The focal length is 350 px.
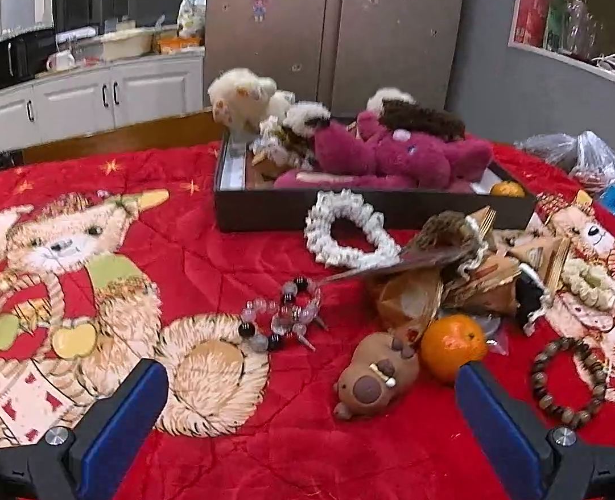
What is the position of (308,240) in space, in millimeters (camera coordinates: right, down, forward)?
(1, -7, 259)

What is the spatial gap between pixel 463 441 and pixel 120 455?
15.7cm

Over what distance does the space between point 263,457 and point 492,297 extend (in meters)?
0.17

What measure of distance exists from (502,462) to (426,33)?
1.33 m

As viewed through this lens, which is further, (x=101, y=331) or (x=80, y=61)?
(x=80, y=61)

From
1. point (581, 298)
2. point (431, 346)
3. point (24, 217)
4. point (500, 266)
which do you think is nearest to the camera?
point (431, 346)

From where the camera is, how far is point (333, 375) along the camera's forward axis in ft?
0.59

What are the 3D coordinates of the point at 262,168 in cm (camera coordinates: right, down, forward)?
(-4.3, -7.9, 32.7)

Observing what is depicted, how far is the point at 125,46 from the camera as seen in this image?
1266 millimetres

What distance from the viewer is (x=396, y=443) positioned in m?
0.15

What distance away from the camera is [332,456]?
14.2 centimetres

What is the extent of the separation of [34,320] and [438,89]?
138.0 centimetres

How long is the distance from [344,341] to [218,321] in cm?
7.6

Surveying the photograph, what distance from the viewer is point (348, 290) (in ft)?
0.76

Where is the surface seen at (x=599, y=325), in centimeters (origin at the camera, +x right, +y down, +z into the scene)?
(24.6, 6.2, 21.3)

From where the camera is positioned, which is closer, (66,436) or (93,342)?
(66,436)

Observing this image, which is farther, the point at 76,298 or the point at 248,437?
the point at 76,298

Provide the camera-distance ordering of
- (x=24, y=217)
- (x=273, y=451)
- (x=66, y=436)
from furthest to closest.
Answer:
1. (x=24, y=217)
2. (x=273, y=451)
3. (x=66, y=436)

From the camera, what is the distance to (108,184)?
33.1cm

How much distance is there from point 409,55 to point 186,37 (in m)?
1.02

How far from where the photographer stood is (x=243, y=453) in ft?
0.46

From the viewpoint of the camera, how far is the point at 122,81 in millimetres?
1291

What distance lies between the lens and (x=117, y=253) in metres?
0.24
